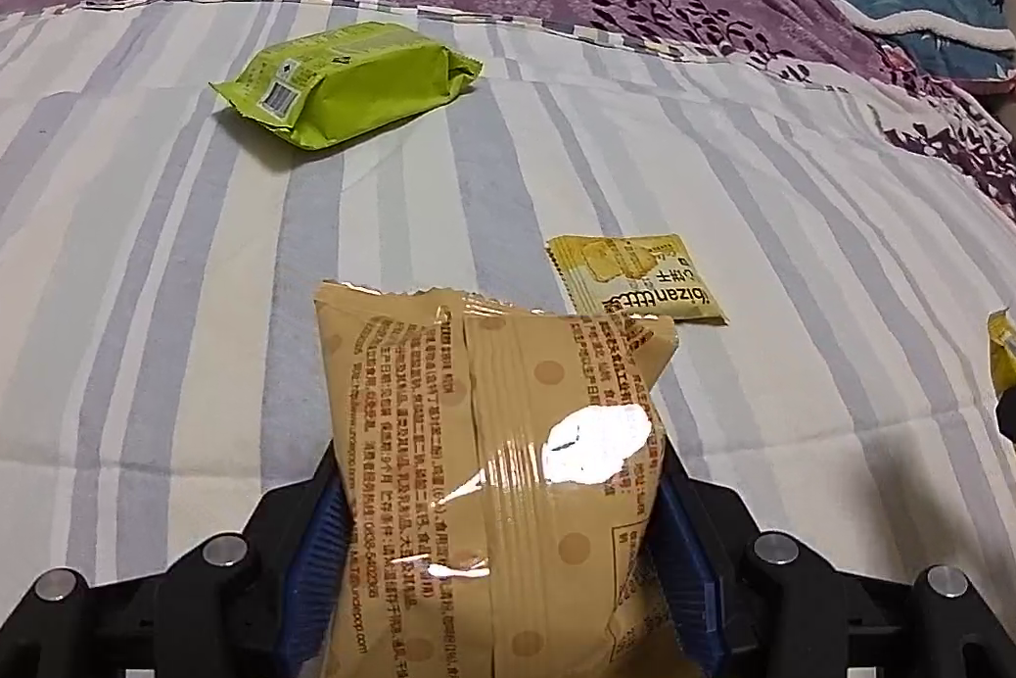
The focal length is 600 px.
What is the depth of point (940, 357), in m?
0.28
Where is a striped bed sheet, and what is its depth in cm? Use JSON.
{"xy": [14, 279], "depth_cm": 20.6}
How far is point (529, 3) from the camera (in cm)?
60.6
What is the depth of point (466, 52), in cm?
50.0
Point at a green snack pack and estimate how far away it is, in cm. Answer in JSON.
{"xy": [346, 88], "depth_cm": 29.5}
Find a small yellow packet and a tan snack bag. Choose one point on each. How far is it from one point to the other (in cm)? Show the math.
Small yellow packet: pixel (640, 284), depth ≈ 25.1 cm
Tan snack bag: pixel (493, 524), depth ≈ 8.8 cm
Difference in the image plane ≈ 7.2 cm
Depth difference = 25.1 - 8.8 = 16.3 cm
Straight-line distance = √(difference in the image plane² + depth difference²) = √(7.2² + 16.3²) = 17.8 cm
